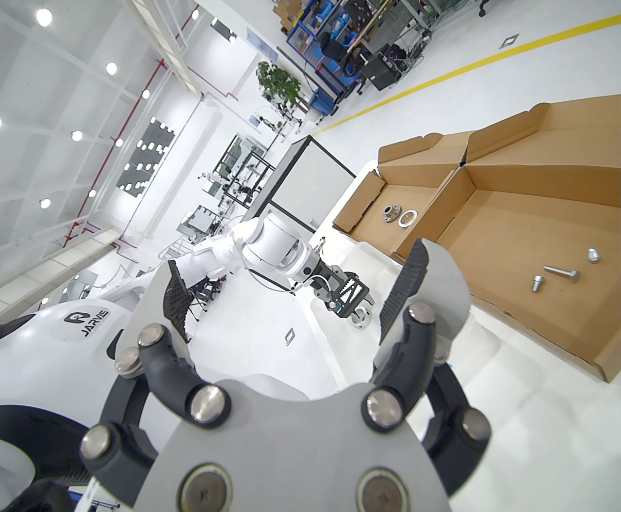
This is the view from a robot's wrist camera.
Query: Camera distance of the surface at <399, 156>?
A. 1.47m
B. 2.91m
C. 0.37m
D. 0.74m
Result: D
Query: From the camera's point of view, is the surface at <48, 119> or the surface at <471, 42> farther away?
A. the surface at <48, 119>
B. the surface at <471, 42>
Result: A
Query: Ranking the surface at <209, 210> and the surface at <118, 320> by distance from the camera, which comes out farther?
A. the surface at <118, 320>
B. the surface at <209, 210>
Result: B
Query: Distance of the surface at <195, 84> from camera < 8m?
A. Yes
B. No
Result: A
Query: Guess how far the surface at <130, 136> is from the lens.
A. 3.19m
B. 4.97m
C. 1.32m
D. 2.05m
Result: B
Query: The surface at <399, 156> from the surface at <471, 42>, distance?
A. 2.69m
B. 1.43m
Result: A
